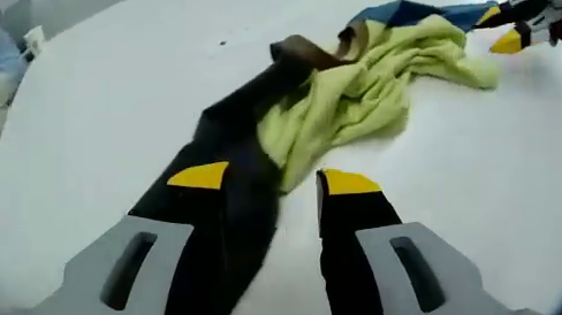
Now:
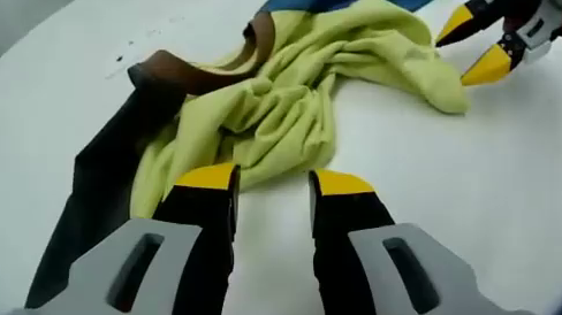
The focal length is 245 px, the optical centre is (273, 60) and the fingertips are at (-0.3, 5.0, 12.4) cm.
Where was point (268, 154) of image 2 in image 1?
[370, 113]
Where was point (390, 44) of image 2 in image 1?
[448, 50]
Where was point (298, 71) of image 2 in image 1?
[388, 65]
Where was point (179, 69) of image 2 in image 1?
[309, 50]
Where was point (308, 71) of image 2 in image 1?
[395, 66]
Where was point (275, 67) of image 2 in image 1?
[369, 60]
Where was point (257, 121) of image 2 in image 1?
[364, 91]
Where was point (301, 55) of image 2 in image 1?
[387, 55]
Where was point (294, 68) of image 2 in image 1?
[384, 62]
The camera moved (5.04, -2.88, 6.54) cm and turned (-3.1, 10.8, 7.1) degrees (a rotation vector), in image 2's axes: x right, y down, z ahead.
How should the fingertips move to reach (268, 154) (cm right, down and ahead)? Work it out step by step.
Same point in image 1: (370, 113)
Lens distortion: small
Without the rotation = (370, 113) rotated by (3.1, -10.8, -7.1) degrees = (324, 88)
Parallax in y = 88 - 154 = -66 px
Pixels from centre = 88 - 60 = 28 px
Depth = (focal length · move down - pixels from centre · move ahead) / parallax = (245 · (-2.88) - 28 · 6.54) / (-66) = (-705.6 - 183.12) / (-66) = -888.72 / (-66) = 13.5 cm
Right of the camera ≈ -0.3 cm
Down from the camera ≈ 5.4 cm
From the fingertips = (right, down, depth) - fingertips = (-0.3, 5.4, 13.5) - (-0.3, 5.0, 12.4) = (0.0, 0.4, 1.1) cm
Would closing now pinch that exact spot? maybe
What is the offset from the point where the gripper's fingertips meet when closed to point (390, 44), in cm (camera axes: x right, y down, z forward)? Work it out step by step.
Same point in image 1: (448, 50)
Lens distortion: too large to triangulate
Depth ≈ 17.6 cm
Right of the camera ≈ 9.2 cm
Down from the camera ≈ -1.3 cm
From the fingertips = (right, down, depth) - fingertips = (9.2, -1.3, 17.6) - (-0.3, 5.0, 12.4) = (9.5, -6.3, 5.2) cm
Would closing now pinch that exact spot? no
